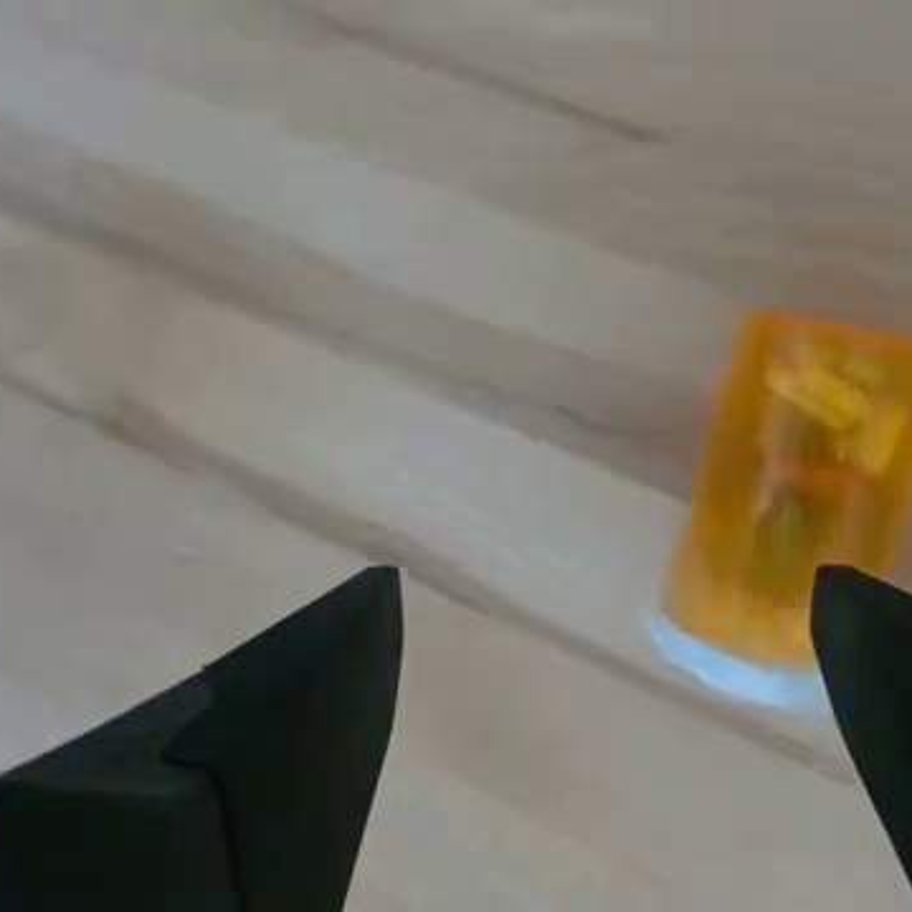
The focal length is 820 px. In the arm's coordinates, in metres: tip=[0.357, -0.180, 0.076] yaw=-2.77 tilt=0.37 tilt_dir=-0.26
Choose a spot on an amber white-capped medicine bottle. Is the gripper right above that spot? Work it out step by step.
Amber white-capped medicine bottle: at (829, 393)
Going straight down, the gripper lands at: (691, 502)
Offset right in the picture ≈ 0.028 m
Offset up in the picture ≈ 0.026 m
Picture right, in the arm's axes = (cos(yaw), sin(yaw)) = (cos(-2.77), sin(-2.77)) = (-0.932, -0.363)
Picture up, in the arm's axes = (-sin(yaw), cos(yaw)) = (0.363, -0.932)
Move = offset right × picture right + offset up × picture up = 0.028 × (-0.932, -0.363) + 0.026 × (0.363, -0.932) = (-0.017, -0.034) m
Target = tip + move = (0.357, -0.180) + (-0.017, -0.034) = (0.340, -0.214) m
Distance to move = √((-0.017)² + (-0.034)²) = 0.038 m
Lined up (within 0.02 m)? 0.038 ≥ 0.02, so no
